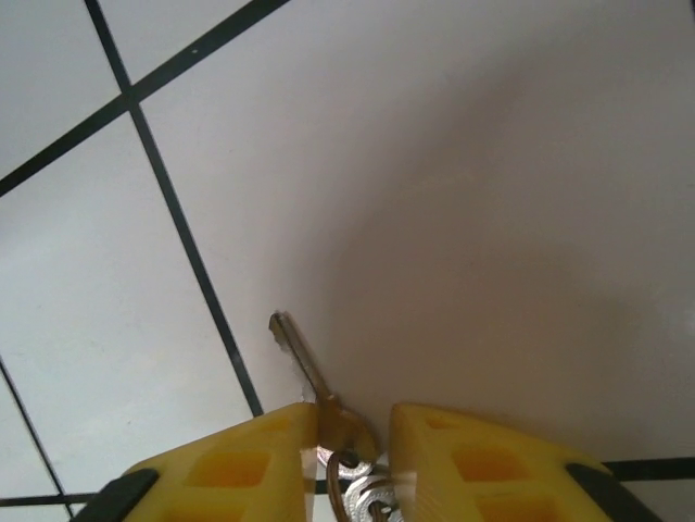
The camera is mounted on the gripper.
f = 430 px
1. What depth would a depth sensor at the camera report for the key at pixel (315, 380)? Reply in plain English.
94 mm, roughly.
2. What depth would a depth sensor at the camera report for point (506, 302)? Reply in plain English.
75 mm, roughly.
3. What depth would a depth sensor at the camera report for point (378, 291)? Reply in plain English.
84 mm, roughly.
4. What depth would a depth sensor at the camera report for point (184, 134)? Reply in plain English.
92 mm, roughly.
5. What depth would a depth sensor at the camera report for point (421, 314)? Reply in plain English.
82 mm, roughly.
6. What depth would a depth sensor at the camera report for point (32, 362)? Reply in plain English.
138 mm, roughly.
